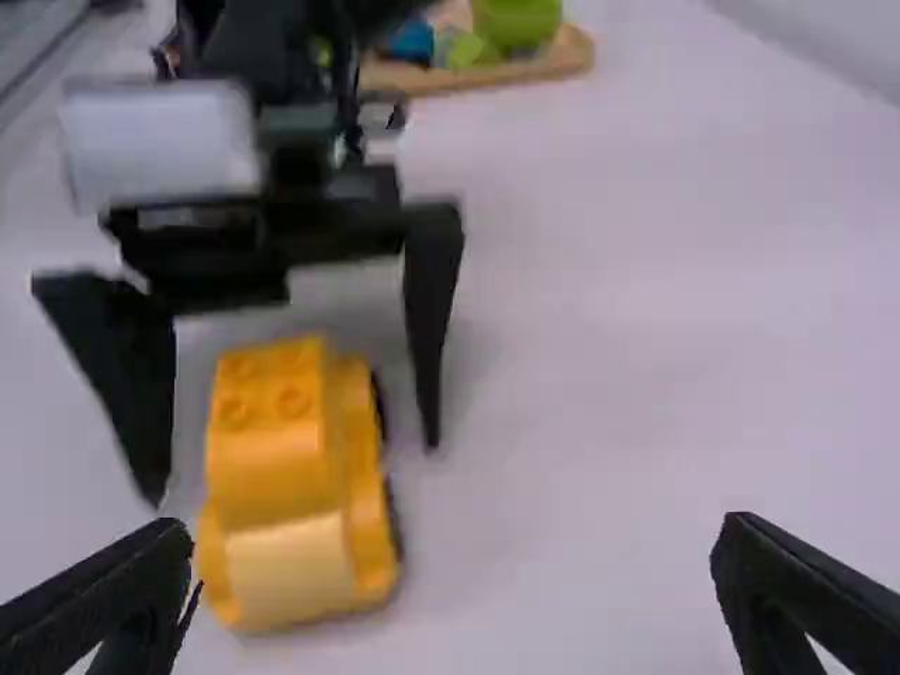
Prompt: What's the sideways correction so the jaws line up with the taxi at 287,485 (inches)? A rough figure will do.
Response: left 2

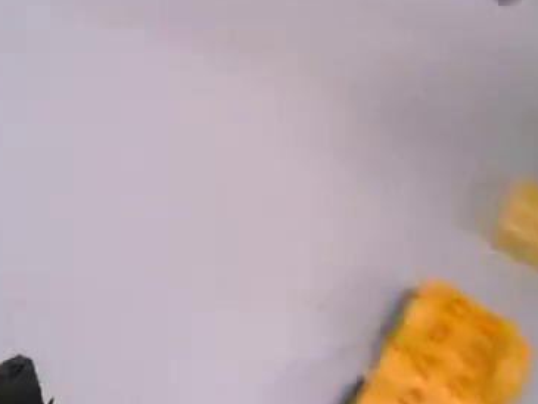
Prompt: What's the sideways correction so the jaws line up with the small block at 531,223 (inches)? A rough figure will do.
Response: right 4

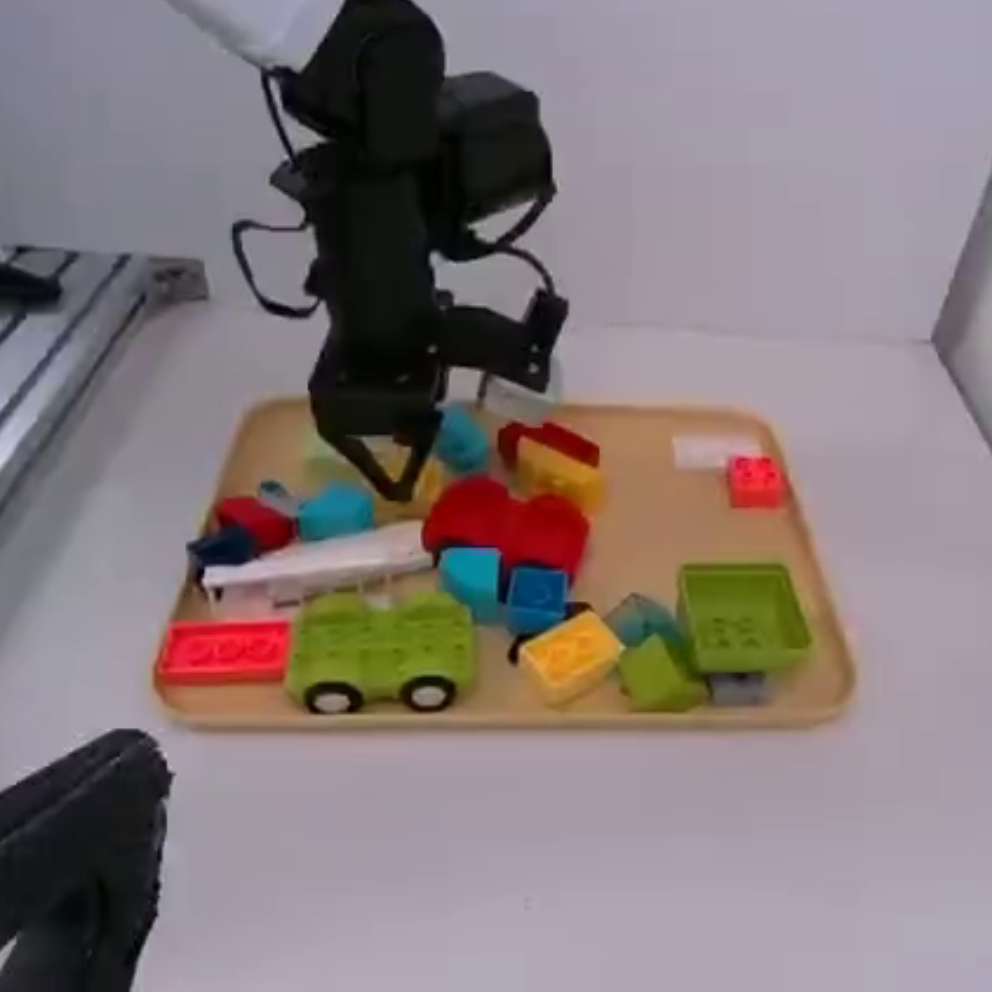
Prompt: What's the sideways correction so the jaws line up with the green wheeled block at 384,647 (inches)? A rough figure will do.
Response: left 5

